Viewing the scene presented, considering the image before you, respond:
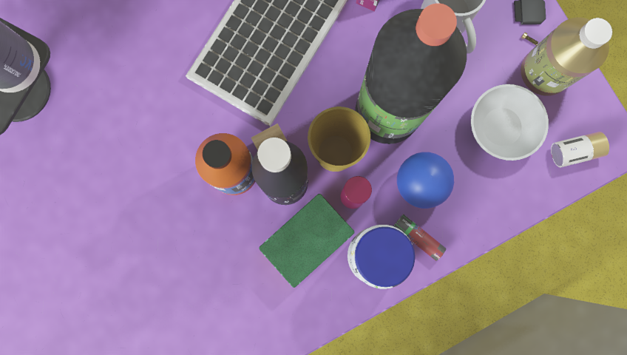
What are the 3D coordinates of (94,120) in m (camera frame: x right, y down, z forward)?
(-0.291, -0.076, 0.777)

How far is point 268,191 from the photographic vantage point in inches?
24.57

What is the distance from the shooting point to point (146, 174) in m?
0.768

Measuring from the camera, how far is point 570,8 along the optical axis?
5.228 feet

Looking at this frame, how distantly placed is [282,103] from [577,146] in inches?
15.02

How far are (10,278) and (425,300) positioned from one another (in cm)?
102.3

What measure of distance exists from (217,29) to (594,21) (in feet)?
1.503

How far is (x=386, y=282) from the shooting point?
65.5cm

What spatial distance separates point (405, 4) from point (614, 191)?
1.027 meters

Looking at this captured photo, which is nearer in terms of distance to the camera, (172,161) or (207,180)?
(207,180)

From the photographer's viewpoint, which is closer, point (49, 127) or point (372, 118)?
point (372, 118)

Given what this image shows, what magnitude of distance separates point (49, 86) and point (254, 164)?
0.346 m

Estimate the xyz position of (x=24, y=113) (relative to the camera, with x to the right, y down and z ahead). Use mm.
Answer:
(-380, -84, 770)

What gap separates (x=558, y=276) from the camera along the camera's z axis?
1.505 metres

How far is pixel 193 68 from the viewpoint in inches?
30.38

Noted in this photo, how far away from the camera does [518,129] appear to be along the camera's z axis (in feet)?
2.536

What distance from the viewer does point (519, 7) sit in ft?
2.595

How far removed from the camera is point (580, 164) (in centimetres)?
77.1

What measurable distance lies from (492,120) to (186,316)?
0.472 meters

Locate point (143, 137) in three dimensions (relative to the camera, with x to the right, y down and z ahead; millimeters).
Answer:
(-226, -52, 774)
